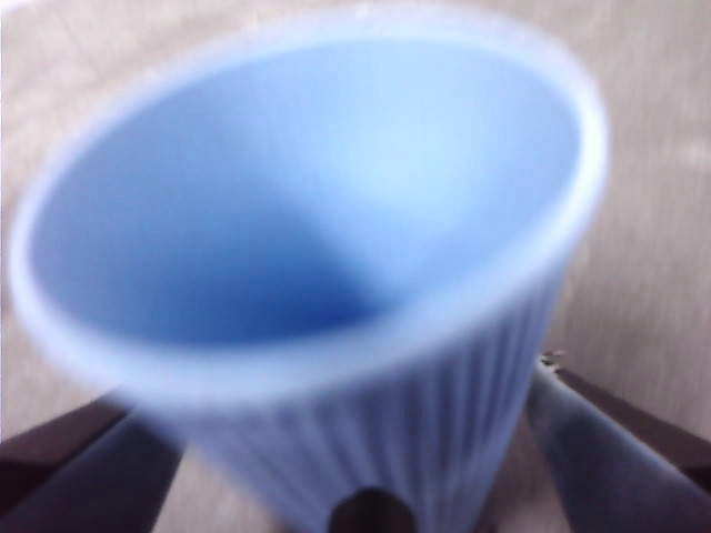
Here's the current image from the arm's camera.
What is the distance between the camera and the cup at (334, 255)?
approx. 135 millimeters
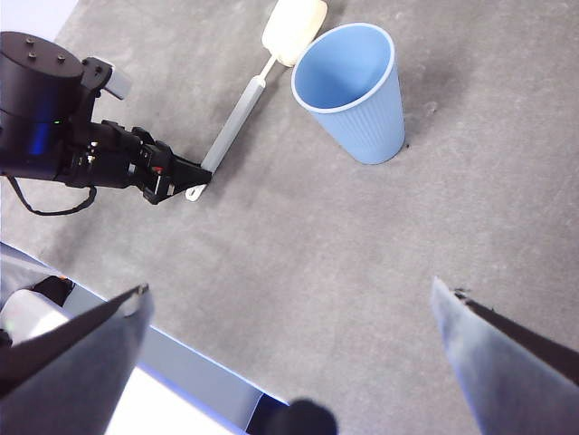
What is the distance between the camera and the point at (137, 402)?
approx. 411 millimeters
